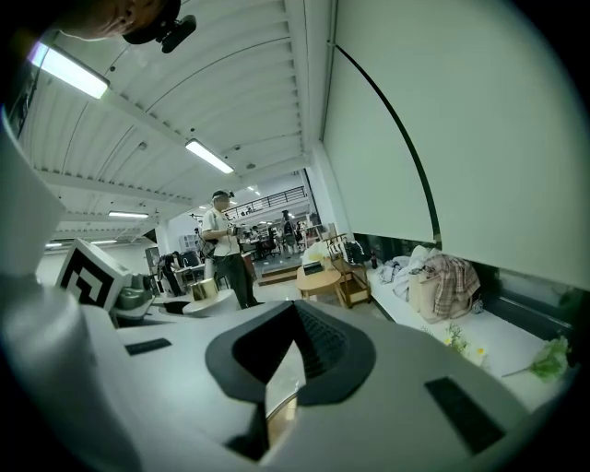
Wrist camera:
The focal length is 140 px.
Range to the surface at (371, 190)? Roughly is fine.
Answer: 128 cm.
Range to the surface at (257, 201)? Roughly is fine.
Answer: 448 cm.
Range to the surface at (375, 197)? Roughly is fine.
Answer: 123 cm.
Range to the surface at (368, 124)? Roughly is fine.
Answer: 91 cm.
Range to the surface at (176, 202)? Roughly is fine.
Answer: 329 cm.
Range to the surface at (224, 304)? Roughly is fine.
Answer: 13 cm.
